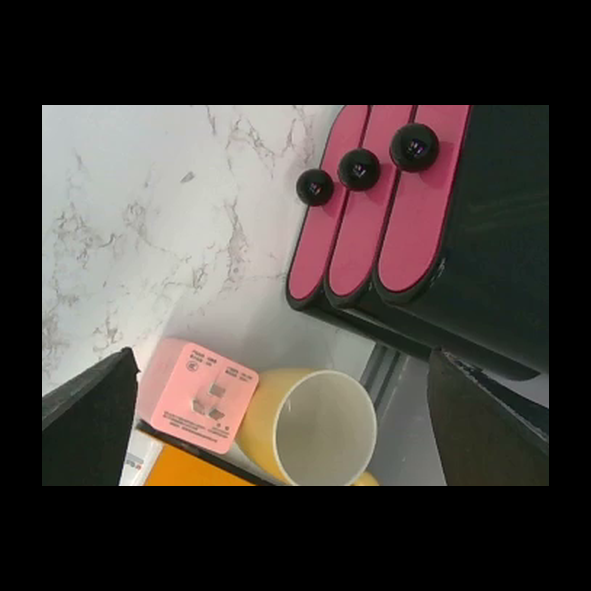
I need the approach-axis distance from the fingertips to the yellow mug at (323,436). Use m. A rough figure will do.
0.10 meters

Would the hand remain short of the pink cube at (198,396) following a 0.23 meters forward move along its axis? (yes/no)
No

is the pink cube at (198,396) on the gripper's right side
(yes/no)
No

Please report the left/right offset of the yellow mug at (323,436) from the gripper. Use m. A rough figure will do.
Right: 0.03 meters

